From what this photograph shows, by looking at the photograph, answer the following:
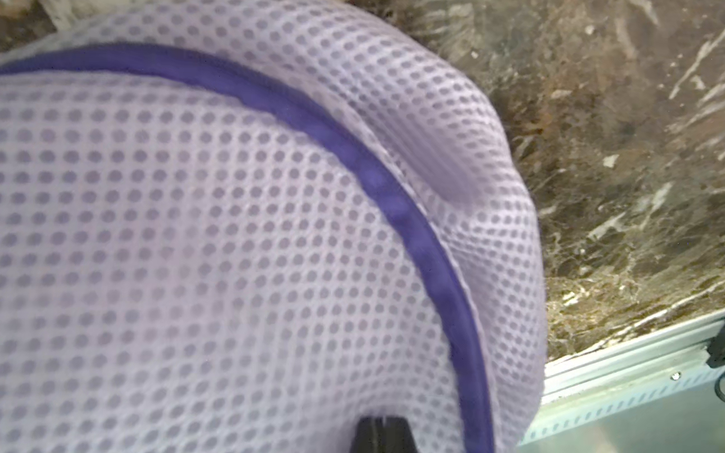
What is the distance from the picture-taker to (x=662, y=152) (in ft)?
0.52

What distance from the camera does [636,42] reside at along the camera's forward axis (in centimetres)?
12.5

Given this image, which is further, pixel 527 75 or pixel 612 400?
pixel 612 400

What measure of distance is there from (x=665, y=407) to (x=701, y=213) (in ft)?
0.96

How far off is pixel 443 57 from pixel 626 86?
0.08 m

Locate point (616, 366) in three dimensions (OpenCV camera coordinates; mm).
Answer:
(205, 106, 293)

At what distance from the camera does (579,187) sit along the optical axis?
16.3cm

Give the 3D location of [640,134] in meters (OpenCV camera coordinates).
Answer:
(0.117, -0.036, 0.151)

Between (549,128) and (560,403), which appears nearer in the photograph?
(549,128)

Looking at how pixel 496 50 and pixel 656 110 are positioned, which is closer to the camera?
pixel 496 50

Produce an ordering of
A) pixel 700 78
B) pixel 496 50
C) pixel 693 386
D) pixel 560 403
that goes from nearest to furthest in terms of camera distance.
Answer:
pixel 496 50 → pixel 700 78 → pixel 560 403 → pixel 693 386

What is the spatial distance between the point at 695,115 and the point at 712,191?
0.06 metres

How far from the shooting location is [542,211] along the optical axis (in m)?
0.17

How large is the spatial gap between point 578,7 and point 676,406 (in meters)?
0.45

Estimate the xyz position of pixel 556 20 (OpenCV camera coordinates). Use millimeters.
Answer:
(62, -61, 116)

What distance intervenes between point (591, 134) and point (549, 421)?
0.28 m

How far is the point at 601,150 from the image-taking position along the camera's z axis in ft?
0.50

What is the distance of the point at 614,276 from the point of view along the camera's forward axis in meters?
0.21

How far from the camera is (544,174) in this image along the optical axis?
15.5cm

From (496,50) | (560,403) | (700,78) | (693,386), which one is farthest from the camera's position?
(693,386)

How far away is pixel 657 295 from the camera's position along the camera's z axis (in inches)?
9.36

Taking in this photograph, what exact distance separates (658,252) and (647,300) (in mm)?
49

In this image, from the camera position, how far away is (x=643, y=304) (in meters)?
0.24
